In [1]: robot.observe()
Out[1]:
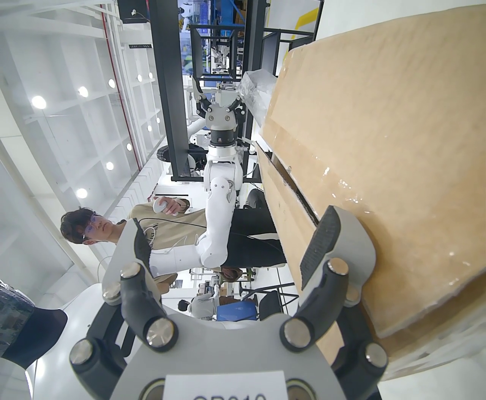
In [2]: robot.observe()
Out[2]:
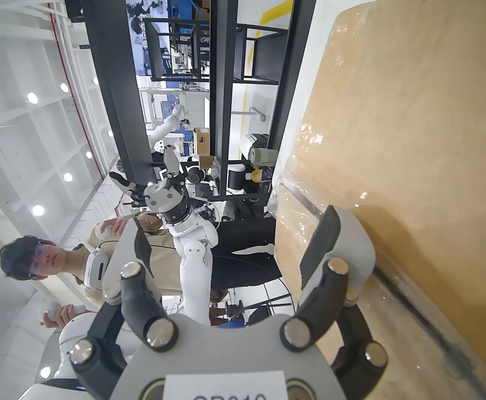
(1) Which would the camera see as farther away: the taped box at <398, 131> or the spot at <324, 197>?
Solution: the spot at <324, 197>
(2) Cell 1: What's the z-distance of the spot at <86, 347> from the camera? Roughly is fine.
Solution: 6 cm
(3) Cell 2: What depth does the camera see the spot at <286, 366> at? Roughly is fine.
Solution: 5 cm
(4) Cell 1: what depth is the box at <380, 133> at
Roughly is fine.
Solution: 9 cm
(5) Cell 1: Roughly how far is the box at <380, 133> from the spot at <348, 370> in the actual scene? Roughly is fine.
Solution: 10 cm
